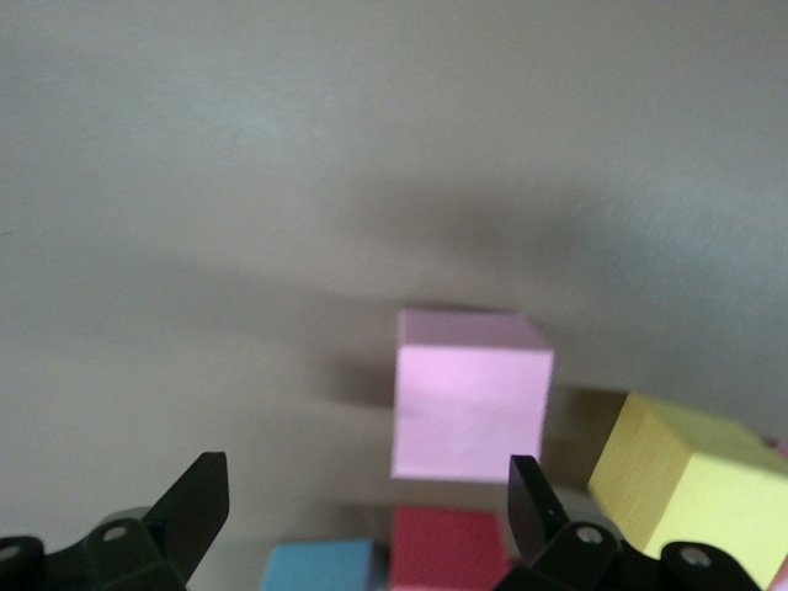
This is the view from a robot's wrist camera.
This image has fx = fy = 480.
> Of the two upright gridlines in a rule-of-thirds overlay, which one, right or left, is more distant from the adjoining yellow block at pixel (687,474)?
left
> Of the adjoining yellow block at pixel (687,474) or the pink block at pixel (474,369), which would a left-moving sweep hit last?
the pink block
